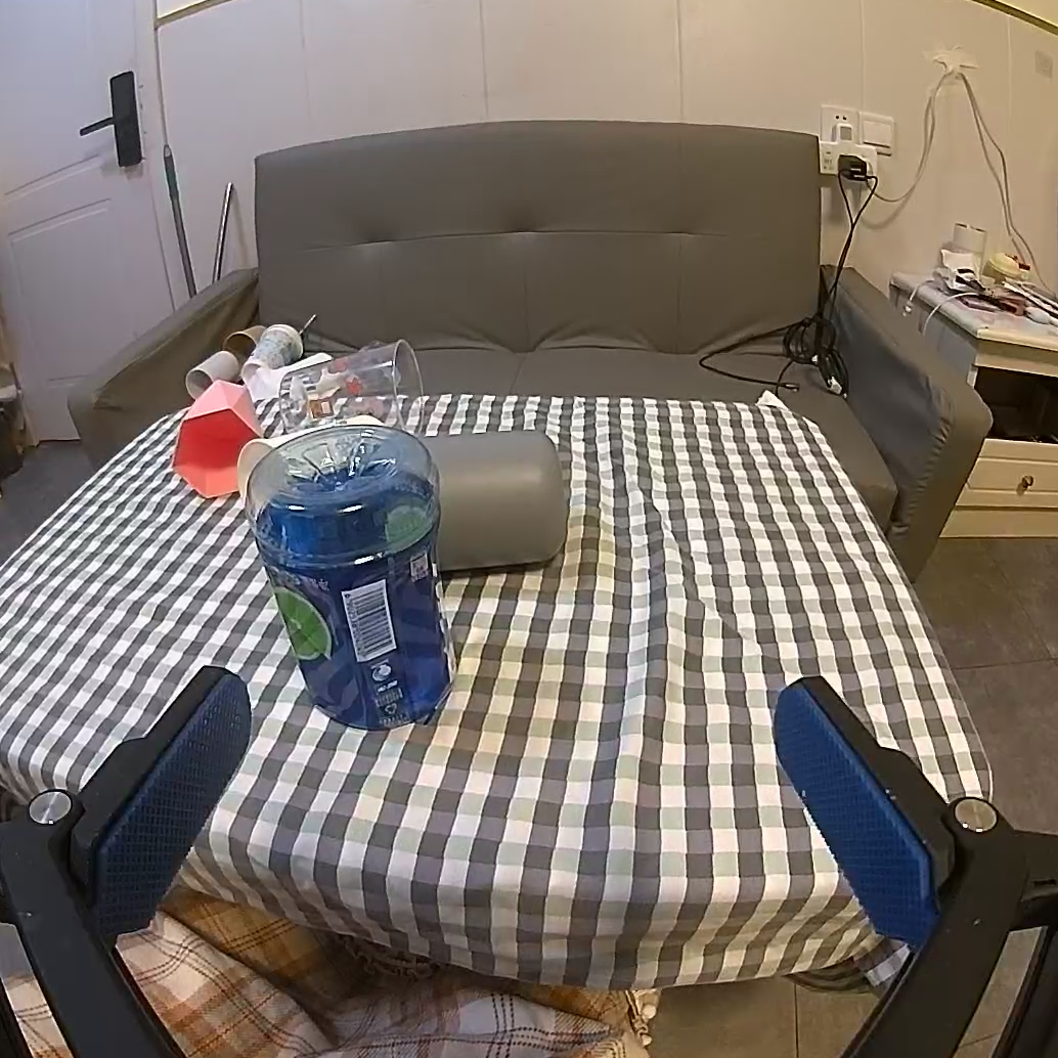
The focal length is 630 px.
is the blue translucent plastic cup thinner than 4 cm across
Return a boolean.
Answer: false
In the actual world, the nightstand at pixel (1041, 399) is how far from the blue translucent plastic cup at pixel (342, 504), in centimeters? Answer in a sentence.
Answer: Taking depth into account, the nightstand at pixel (1041, 399) and the blue translucent plastic cup at pixel (342, 504) are 151.2 cm apart.
Which lies at a shorter distance from the camera: the blue translucent plastic cup or the nightstand? Answer in a sentence.
Answer: Comparing the blue translucent plastic cup with the nightstand, the nearer to the camera is the blue translucent plastic cup.
In this picture, how far from the camera is the checked cloth at pixel (592, 819), in centimeters? Answer in a sentence.
Answer: The checked cloth at pixel (592, 819) appears at a camera distance of 20.7 cm.
